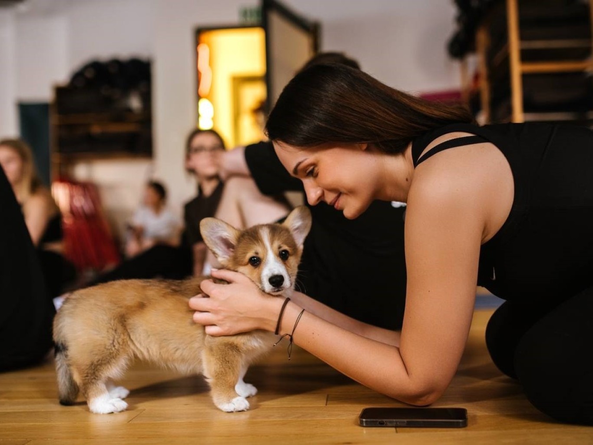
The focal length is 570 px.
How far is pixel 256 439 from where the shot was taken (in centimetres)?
132

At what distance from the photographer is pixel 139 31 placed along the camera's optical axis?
7.91 metres

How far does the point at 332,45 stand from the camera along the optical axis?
6.72 metres

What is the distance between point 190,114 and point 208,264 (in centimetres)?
460

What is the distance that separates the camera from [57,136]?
7557 mm

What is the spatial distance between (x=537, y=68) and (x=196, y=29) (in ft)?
14.1

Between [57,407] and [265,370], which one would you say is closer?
[57,407]

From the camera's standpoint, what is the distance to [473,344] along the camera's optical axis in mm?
2391

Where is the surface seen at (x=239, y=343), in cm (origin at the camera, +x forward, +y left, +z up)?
(159, 16, -34)

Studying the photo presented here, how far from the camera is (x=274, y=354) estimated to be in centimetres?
239

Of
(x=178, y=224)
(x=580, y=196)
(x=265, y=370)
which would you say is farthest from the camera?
(x=178, y=224)

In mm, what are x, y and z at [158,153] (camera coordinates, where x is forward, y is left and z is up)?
(7070, 1716, 855)

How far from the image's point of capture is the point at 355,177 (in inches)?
56.1

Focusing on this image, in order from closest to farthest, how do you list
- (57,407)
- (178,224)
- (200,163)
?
(57,407) → (200,163) → (178,224)

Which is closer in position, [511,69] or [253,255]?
[253,255]

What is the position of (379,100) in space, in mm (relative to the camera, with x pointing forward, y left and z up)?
(1369, -200, 294)

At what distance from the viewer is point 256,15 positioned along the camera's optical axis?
6832mm

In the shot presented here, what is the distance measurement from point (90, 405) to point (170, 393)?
0.97 feet

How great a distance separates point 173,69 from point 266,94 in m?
2.45

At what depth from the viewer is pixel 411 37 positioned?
657 centimetres

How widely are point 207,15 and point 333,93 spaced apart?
608cm

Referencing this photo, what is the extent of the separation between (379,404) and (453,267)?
53 centimetres
